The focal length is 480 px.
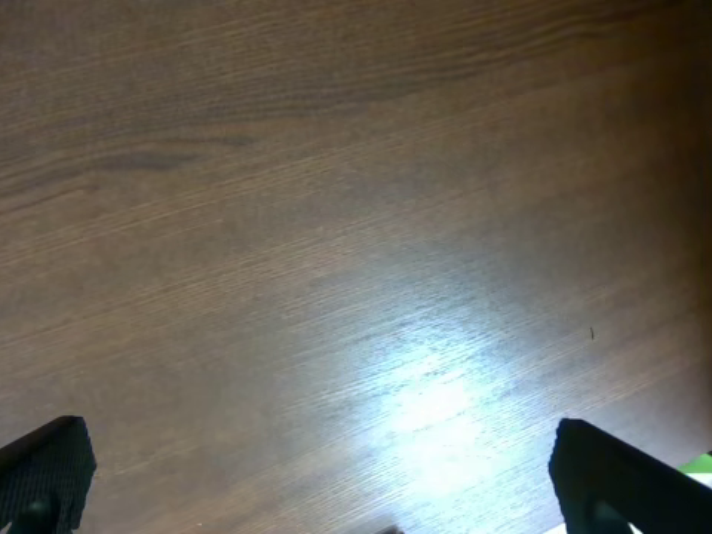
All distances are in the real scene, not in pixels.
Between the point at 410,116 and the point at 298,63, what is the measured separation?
0.084 m

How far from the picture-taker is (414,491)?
0.383 metres

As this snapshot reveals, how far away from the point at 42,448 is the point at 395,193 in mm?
289

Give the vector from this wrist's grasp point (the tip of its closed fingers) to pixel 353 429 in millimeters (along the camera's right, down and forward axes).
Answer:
(6, 86, 263)

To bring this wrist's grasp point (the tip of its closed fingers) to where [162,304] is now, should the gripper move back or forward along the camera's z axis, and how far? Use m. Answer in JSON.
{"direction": "forward", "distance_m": 0.207}

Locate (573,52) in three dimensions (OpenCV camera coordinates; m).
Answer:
(0.162, -0.161, 0.372)

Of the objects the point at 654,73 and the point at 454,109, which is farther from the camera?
the point at 654,73

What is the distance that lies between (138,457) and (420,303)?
223 millimetres

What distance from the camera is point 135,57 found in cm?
27.6

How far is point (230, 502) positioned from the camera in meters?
0.337

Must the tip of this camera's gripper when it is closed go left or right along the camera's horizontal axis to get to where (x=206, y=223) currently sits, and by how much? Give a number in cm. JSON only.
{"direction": "left", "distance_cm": 8.8}

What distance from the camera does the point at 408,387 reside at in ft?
1.206

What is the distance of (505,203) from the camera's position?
37.1 cm

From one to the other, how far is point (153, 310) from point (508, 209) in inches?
10.41

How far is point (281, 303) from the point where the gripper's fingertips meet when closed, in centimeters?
23.6

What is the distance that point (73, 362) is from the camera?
0.950 ft

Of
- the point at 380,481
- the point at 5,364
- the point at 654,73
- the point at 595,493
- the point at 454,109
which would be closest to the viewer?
the point at 595,493

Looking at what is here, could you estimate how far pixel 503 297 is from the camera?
383 mm

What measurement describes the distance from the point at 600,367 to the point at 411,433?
0.177 metres

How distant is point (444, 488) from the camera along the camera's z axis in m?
0.391

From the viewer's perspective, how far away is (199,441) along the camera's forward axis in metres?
0.323

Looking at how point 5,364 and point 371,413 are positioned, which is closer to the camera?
point 5,364

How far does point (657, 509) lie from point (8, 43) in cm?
34.1

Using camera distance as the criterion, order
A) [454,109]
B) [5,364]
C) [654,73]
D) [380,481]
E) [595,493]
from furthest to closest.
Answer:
[654,73] > [380,481] > [454,109] > [5,364] > [595,493]

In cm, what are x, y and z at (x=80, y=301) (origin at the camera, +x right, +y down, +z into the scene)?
(-17.1, 2.2, 28.6)

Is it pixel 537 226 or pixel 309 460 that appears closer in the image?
pixel 309 460

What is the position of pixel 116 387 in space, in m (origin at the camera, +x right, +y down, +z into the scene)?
(-0.156, 0.079, 0.300)
